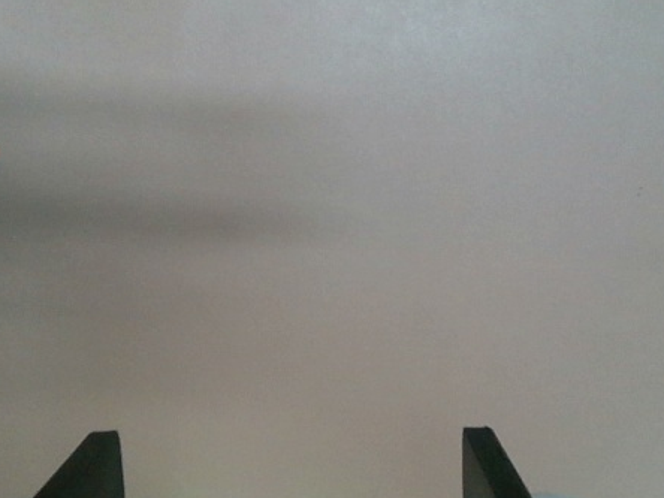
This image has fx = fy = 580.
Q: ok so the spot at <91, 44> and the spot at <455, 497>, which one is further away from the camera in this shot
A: The spot at <455, 497> is further.
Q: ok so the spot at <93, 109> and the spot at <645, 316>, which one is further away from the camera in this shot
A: The spot at <645, 316> is further.
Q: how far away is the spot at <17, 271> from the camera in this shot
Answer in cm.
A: Somewhere near 60.0 cm.
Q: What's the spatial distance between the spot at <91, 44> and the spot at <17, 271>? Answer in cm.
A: Best guess: 24.8 cm.
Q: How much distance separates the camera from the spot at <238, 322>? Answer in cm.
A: Looks like 62.9 cm.
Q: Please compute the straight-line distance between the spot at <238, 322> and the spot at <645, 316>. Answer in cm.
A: The distance is about 45.1 cm.
